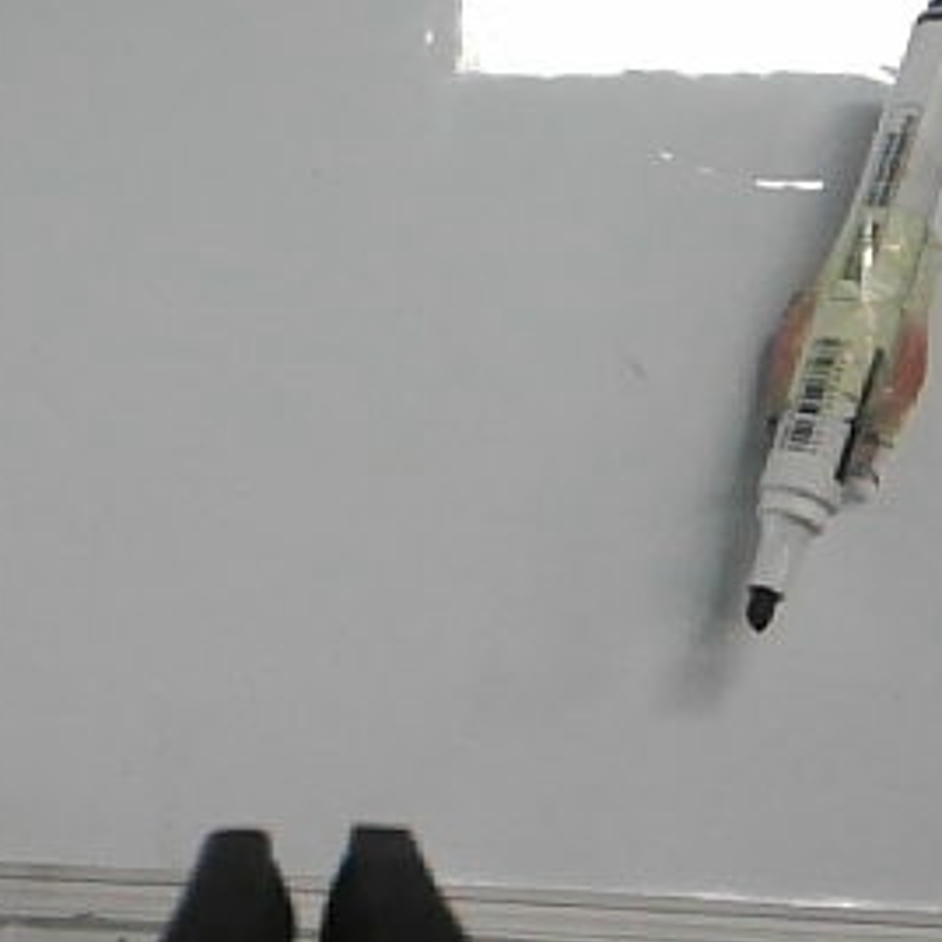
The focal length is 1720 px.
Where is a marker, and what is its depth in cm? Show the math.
Pixel: (845, 376)
Edge pixels: (808, 288), (927, 340)
Span in the image = sqrt((927 - 808)^2 + (340 - 288)^2) = 130 px
True span ≈ 2.5 cm
Distance from the camera = focal length * true span / span in the image = 1720 * 2.5 / 130 = 33.1 cm
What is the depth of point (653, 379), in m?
0.347
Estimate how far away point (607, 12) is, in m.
0.371
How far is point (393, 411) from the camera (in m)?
0.342
